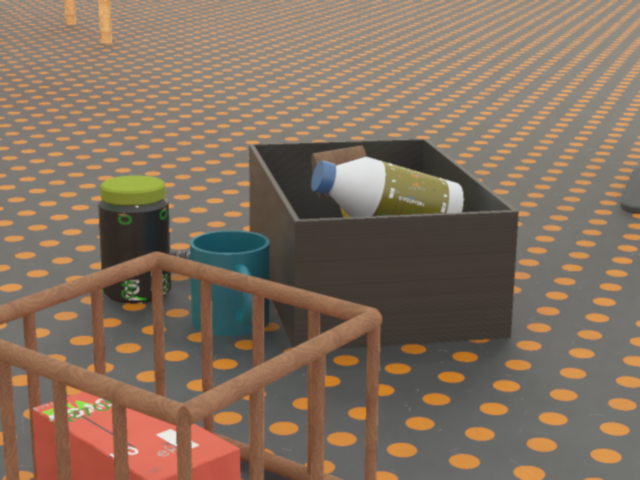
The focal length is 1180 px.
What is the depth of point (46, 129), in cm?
191.4
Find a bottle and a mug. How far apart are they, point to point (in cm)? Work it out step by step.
Bottle: at (385, 189), depth ~ 110.8 cm
Mug: at (225, 299), depth ~ 106.6 cm
Difference across the image ~ 17.8 cm
Depth difference = 110.8 - 106.6 = 4.2 cm
Total distance = sqrt(difference across the image**2 + depth difference**2) = sqrt(17.8**2 + 4.2**2) = 18.3 cm
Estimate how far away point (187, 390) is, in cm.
96.3
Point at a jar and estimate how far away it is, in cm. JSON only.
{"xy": [133, 232], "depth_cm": 112.5}
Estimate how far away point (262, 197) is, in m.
1.201
